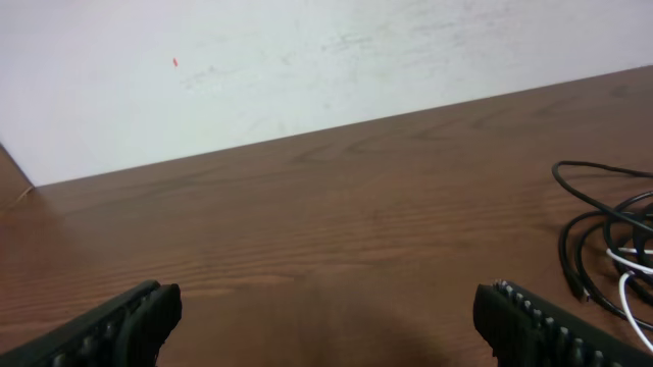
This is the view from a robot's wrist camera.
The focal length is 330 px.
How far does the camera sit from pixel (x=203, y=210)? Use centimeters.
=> 45.7 cm
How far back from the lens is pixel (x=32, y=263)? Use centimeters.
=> 42.4 cm
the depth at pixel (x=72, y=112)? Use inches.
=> 22.2 in
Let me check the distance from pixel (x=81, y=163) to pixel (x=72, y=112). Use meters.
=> 0.100 m
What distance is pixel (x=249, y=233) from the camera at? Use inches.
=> 15.5 in
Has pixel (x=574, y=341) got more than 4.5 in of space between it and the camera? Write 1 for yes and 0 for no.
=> 0
